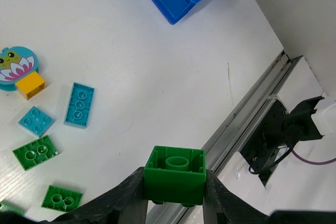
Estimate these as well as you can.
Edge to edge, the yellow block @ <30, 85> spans 36 mm.
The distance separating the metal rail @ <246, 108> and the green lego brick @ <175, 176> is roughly 504 mm.
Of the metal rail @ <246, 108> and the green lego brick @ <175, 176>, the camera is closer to the green lego brick.
